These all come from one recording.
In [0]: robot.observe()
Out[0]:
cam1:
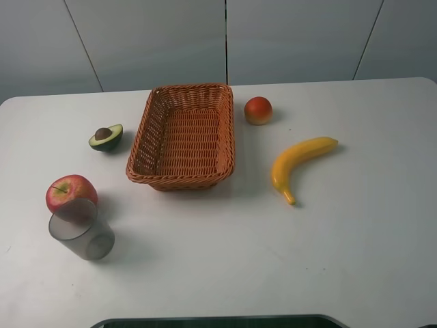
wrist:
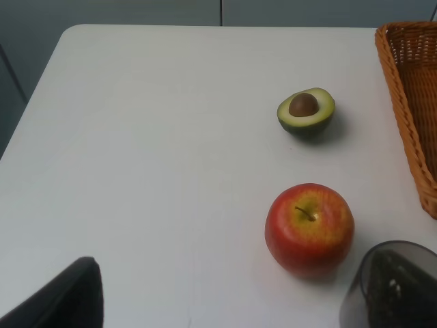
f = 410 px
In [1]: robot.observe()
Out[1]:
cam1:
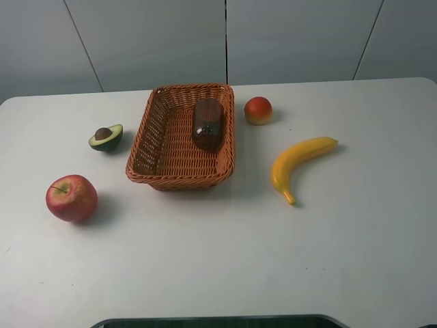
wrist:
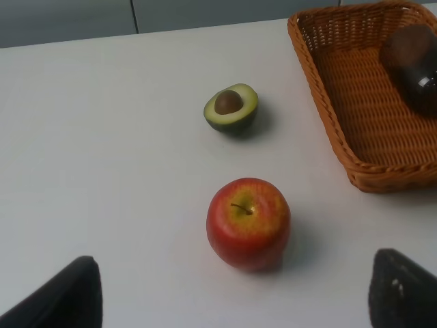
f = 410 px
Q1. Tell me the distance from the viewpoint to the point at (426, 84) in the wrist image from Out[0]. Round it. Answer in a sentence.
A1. Measured from the camera, the point at (426, 84) in the wrist image from Out[0] is 0.54 meters away.

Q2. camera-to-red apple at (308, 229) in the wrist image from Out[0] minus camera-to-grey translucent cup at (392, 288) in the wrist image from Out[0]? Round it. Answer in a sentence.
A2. Relative to the camera, the red apple at (308, 229) in the wrist image from Out[0] is deeper than the grey translucent cup at (392, 288) in the wrist image from Out[0] by 0.25 meters.

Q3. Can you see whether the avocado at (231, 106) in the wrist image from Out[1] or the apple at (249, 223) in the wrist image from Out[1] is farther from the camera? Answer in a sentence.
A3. Given the avocado at (231, 106) in the wrist image from Out[1] and the apple at (249, 223) in the wrist image from Out[1], the farther one from the lens is the avocado.

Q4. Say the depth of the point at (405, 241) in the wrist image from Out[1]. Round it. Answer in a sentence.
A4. Along the camera's viewing axis, the point at (405, 241) in the wrist image from Out[1] is 0.42 meters out.

